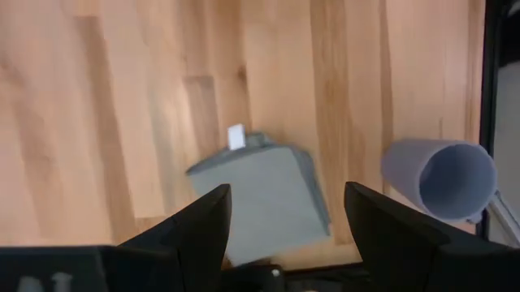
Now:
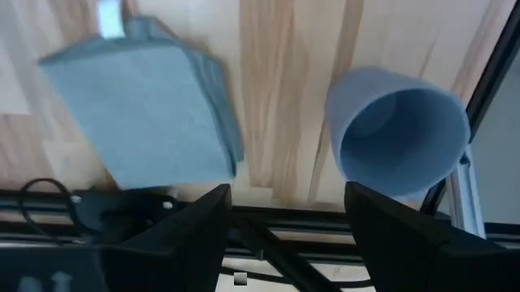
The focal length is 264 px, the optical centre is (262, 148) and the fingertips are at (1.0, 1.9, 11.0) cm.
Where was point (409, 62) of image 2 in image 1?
[431, 128]
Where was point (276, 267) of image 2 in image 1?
out of view
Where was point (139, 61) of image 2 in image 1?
[258, 160]
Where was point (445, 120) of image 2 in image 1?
[476, 162]
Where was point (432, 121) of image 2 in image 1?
[466, 165]
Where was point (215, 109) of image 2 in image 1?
[309, 186]
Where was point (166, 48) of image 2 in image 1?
[278, 149]
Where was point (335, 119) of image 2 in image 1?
[399, 181]
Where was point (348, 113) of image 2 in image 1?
[411, 174]
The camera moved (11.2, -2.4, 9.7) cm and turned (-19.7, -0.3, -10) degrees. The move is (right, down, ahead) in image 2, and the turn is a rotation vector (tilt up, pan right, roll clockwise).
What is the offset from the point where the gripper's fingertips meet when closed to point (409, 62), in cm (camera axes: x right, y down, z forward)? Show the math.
Match in image 1: (431, 128)
Lens distortion: small
With the camera's turn undone = (431, 128) rotated by (19.7, 0.3, 10) degrees = (454, 64)
Parallax in x = 454 - 409 = 45 px
Pixels from centre = 454 - 262 = 192 px
Depth = (focal length * move right - pixels from centre * move ahead) / parallax = (264 * 11.2 - 192 * 9.7) / 45 = (2956.8 - 1862.4) / 45 = 1094.4 / 45 = 24.3 cm
Right of the camera ~ 13.6 cm
Down from the camera ~ -8.1 cm
From the fingertips = (right, down, depth) - fingertips = (13.6, -8.1, 24.3) - (1.0, 1.9, 11.0) = (12.6, -10.0, 13.3) cm
Between the fingers? no
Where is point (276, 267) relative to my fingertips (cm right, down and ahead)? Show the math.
Match in image 1: out of view, so can't triangulate
Depth by eye ~ 27.8 cm
Right of the camera = (x - centre x) * depth / focal length = (276 - 262) * 27.8 / 264 = 1.5 cm
Down from the camera = (y - centre y) * depth / focal length = (267 - 148) * 27.8 / 264 = 12.5 cm
From the fingertips = (right, down, depth) - fingertips = (1.5, 12.5, 27.8) - (1.0, 1.9, 11.0) = (0.5, 10.6, 16.8) cm
Between the fingers? no
